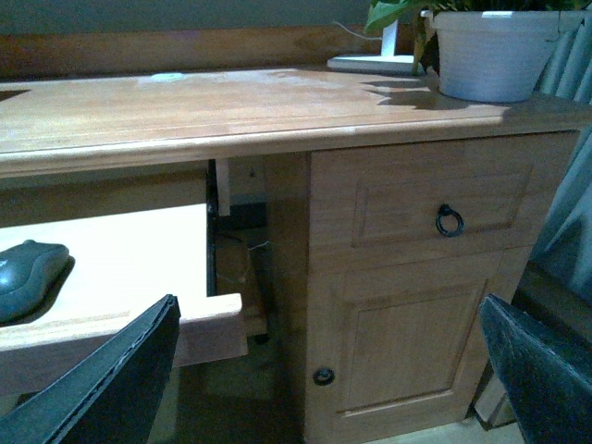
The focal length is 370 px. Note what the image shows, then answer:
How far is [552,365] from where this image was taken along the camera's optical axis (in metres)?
0.08

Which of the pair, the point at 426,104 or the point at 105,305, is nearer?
the point at 105,305

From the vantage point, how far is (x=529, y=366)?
0.270ft

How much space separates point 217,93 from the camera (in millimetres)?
615

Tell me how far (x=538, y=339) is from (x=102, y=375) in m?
0.09

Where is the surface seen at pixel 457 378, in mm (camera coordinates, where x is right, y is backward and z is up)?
(348, -790, -329)

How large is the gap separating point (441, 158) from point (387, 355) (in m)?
0.39

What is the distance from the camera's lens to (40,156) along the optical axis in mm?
376

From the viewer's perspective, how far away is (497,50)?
0.48 m

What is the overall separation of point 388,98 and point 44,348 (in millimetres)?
527

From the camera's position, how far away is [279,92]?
621 millimetres

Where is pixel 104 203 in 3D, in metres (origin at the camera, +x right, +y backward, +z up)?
(-0.201, -0.383, 0.024)

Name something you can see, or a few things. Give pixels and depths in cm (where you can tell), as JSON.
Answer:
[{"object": "mouse", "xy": [28, 272], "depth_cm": 26.2}, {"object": "ring-handled drawer", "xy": [449, 221]}]

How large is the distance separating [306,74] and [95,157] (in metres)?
0.50

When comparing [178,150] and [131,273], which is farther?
[178,150]

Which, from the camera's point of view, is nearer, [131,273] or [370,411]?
[131,273]

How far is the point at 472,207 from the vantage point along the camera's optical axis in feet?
1.77

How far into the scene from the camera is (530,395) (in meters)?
0.08
